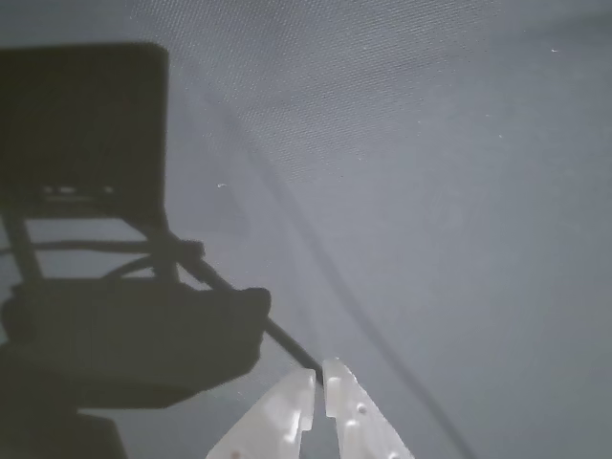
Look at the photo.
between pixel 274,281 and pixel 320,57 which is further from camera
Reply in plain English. Pixel 274,281, by depth.
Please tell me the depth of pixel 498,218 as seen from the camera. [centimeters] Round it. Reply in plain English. Roughly 13 centimetres.
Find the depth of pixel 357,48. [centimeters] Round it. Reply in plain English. 11 centimetres, roughly.
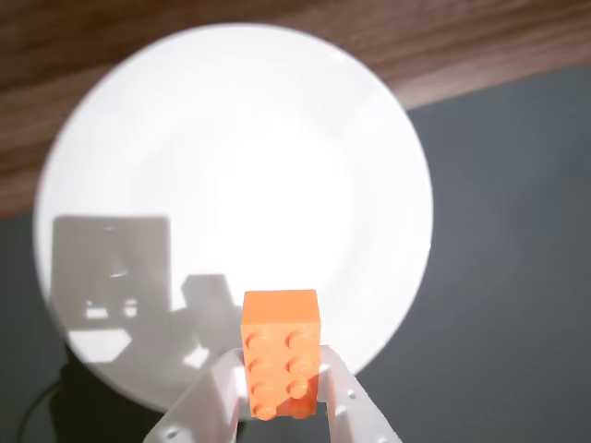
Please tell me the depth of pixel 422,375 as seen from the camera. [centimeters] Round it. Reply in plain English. Roughly 16 centimetres.
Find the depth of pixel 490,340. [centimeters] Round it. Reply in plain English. 16 centimetres, roughly.
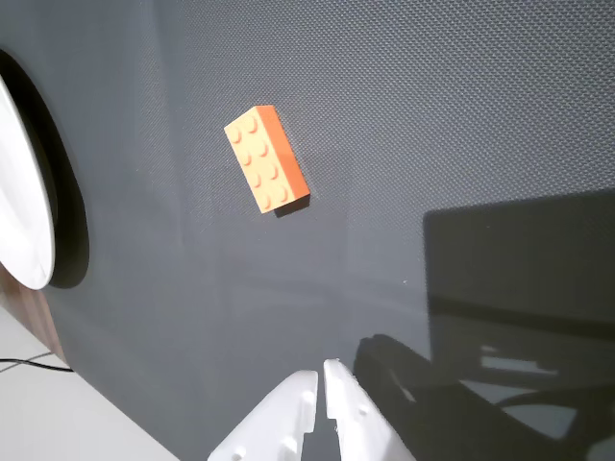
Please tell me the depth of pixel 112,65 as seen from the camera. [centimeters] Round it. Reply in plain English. Roughly 17 centimetres.
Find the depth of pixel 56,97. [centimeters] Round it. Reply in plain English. 21 centimetres, roughly.
